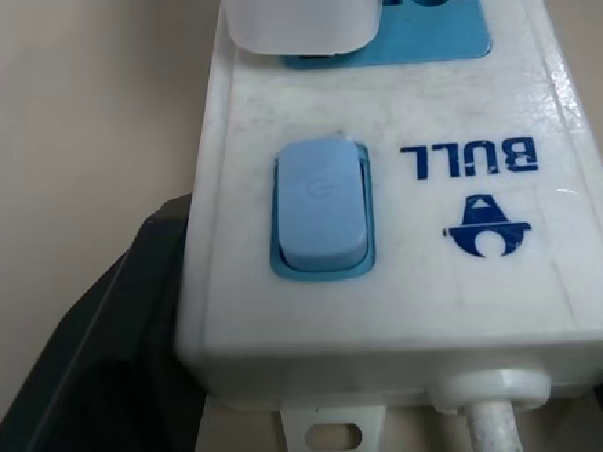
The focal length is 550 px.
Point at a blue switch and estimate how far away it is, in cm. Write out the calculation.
Position in the image: (320, 202)
Opposite edges: (322, 137), (322, 279)
Apparent size = 279 − 137 = 142 px
True size ≈ 1.9 cm
Distance from the camera = focal length × true size ÷ apparent size = 550 × 1.9 ÷ 142 = 7.4 cm
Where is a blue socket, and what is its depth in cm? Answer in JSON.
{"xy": [425, 17], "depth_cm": 8.8}
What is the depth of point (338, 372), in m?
0.07
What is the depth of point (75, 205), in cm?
11.4
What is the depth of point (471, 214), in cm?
6.9
